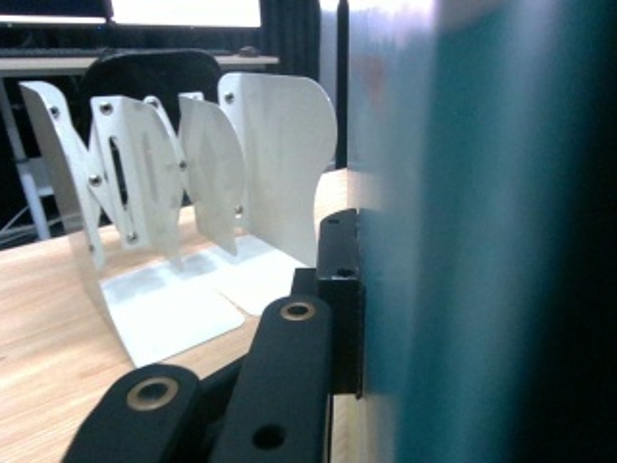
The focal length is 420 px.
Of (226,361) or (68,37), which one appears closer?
(226,361)

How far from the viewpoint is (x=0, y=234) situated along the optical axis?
1792mm

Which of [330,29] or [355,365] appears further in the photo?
[330,29]

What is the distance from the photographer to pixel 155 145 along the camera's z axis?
357 millimetres

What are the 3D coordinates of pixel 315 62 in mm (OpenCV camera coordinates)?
(42, -963, 2388)

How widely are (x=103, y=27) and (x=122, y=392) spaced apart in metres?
1.869

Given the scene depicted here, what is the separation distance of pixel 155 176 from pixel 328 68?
2253 millimetres

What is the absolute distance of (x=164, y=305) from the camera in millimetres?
350

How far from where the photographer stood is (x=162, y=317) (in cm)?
33.5

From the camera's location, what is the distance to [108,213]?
37.6 cm

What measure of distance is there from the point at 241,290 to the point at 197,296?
3.7 cm

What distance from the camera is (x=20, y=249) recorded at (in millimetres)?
448

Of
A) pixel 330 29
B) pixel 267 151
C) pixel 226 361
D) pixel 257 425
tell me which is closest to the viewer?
pixel 257 425

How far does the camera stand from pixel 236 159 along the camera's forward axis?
1.124ft

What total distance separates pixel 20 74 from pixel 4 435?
1288mm

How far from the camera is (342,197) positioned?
58.3 centimetres

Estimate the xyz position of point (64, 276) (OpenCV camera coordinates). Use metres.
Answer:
(-0.223, 0.042, 0.398)
